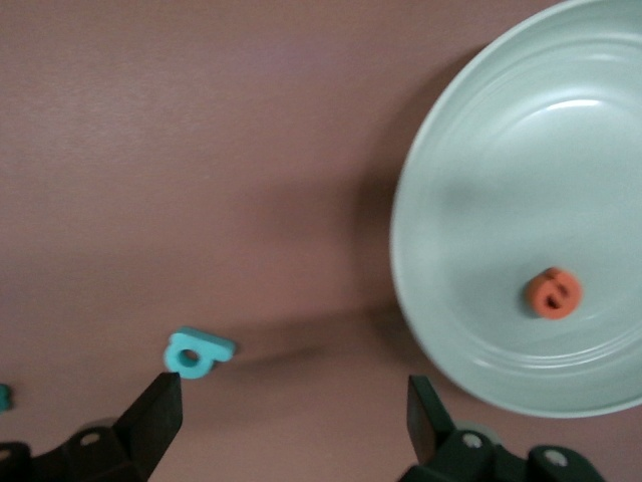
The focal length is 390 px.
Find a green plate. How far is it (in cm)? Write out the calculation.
Pixel: (471, 181)
Opposite edges: (516, 26), (516, 411)
Span in pixels = 411 - 26 = 385 px
Real span ≈ 18.0 cm
Distance from the camera = focal length × real span / span in pixels = 390 × 18.0 / 385 = 18.2 cm
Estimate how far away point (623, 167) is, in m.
0.193
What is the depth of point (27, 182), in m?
0.187
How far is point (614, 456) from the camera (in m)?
0.236
